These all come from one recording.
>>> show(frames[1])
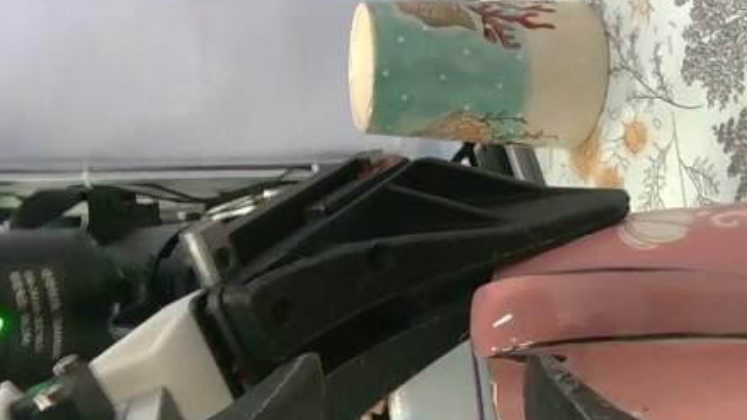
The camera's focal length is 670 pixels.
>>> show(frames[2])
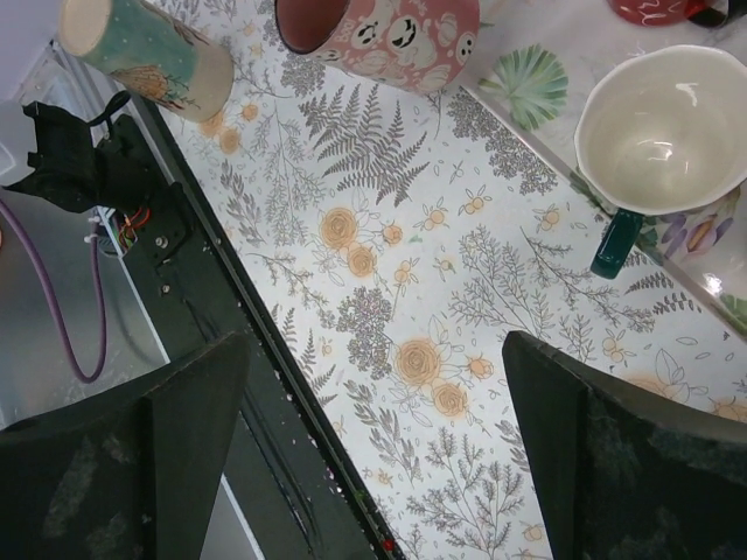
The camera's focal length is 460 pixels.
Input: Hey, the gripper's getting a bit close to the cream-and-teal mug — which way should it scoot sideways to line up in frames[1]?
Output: Right.
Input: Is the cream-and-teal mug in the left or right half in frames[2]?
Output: Left.
